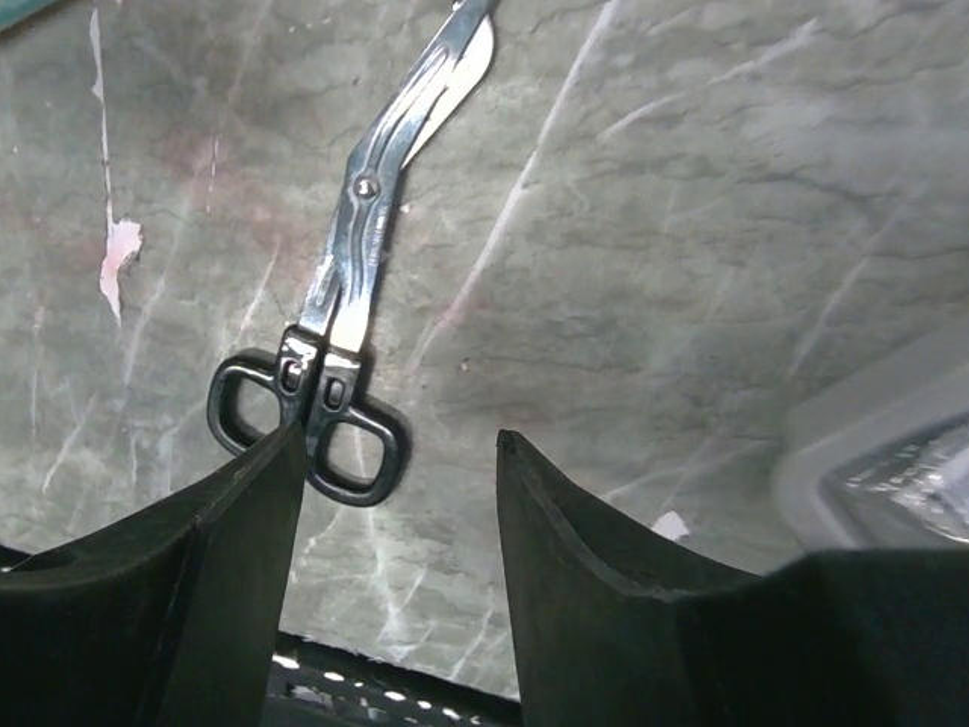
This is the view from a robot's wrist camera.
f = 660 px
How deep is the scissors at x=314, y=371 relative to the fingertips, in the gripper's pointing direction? Around 0.037 meters
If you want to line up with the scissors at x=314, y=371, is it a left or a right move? Left
